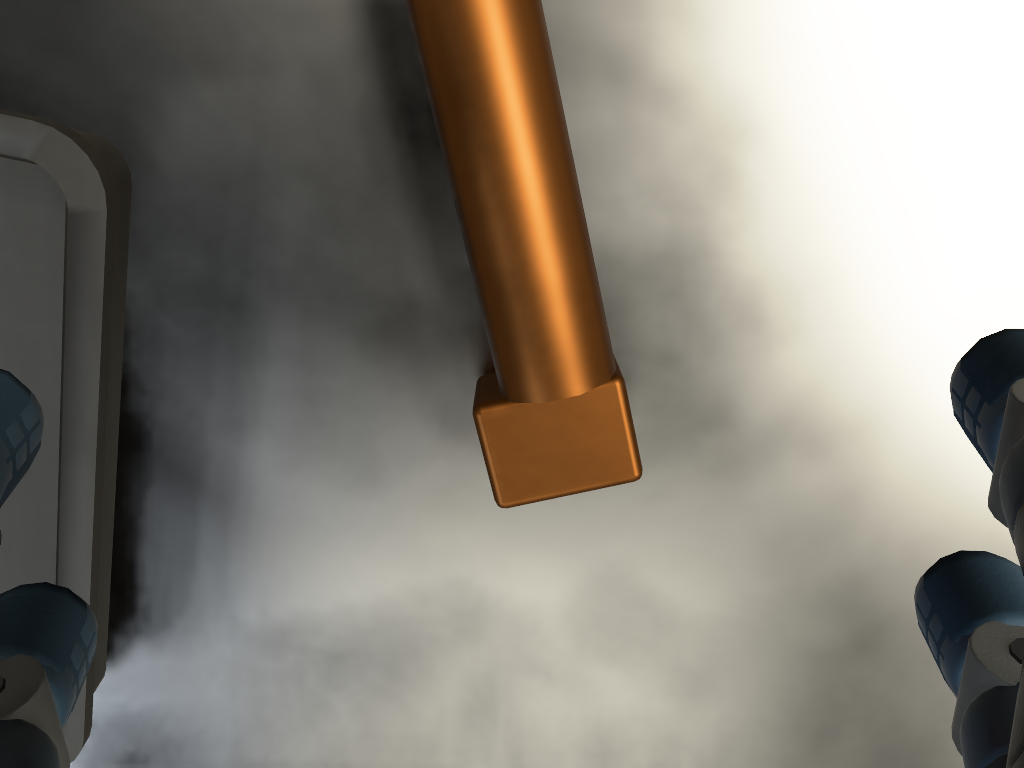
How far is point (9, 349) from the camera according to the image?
175mm

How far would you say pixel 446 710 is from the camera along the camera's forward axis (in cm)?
21.5

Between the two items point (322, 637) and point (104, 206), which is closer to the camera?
point (104, 206)

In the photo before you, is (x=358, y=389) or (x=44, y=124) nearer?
(x=44, y=124)

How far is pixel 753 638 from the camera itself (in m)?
0.21

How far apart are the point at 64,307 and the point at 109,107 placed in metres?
0.04

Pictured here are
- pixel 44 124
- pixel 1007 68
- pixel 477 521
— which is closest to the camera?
pixel 44 124

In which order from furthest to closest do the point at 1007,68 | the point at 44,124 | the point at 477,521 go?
the point at 477,521
the point at 1007,68
the point at 44,124

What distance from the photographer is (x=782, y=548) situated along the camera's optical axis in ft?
0.65

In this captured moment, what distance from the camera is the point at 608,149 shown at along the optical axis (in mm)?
166

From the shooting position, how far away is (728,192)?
169 millimetres

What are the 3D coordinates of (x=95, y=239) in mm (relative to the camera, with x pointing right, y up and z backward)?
(-69, 24, -145)

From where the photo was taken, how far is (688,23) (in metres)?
0.16

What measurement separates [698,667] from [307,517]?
100 millimetres

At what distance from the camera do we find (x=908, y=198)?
0.557 ft

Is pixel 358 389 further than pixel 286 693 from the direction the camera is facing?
No

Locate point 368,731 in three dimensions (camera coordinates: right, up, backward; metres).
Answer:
(-0.036, -0.086, -0.217)

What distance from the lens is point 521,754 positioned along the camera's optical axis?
0.722 feet

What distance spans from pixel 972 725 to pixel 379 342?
12.1 centimetres

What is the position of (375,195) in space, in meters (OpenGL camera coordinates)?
(-0.026, 0.036, -0.168)

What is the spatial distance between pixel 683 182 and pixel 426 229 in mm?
51

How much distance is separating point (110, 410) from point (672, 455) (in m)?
0.12
